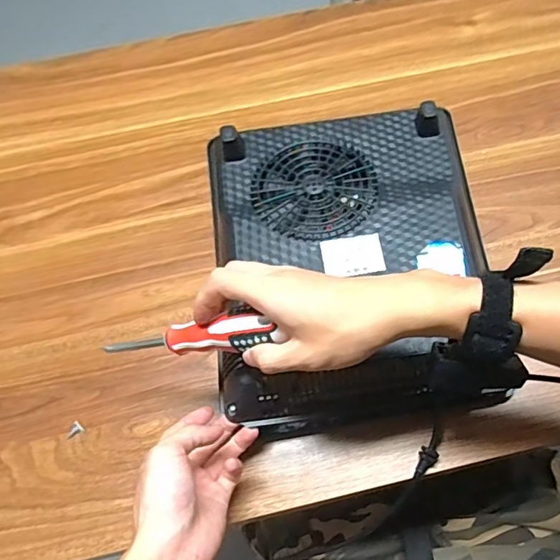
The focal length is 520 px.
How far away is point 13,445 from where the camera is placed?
0.536m

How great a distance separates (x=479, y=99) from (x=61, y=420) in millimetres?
578

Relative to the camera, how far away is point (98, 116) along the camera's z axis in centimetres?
70.6

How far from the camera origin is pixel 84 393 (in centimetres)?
54.9

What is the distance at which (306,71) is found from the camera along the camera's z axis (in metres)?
0.705

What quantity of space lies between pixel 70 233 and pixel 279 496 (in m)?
0.368

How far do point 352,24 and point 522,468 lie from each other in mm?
607

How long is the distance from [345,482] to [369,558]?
0.186m

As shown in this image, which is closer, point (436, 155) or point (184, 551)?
point (184, 551)

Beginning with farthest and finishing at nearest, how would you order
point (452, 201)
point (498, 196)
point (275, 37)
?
1. point (275, 37)
2. point (498, 196)
3. point (452, 201)

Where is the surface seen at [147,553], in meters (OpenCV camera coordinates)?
(-0.087, 0.183, 0.339)

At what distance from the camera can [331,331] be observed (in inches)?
13.32

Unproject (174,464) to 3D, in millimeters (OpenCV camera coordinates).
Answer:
(-73, 133, 371)

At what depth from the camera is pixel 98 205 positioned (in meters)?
0.650

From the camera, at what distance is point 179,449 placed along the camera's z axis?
1.249 ft

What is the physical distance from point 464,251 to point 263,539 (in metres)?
0.448

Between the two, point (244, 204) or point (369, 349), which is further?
point (244, 204)

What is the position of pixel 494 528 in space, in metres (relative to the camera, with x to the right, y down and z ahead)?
(0.259, 0.300, 0.546)

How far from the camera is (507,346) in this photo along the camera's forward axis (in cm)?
30.8

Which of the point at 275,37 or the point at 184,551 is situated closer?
the point at 184,551

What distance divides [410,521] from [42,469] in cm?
39.1

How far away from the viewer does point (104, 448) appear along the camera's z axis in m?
0.519

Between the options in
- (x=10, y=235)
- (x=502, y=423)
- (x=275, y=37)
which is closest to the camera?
(x=502, y=423)
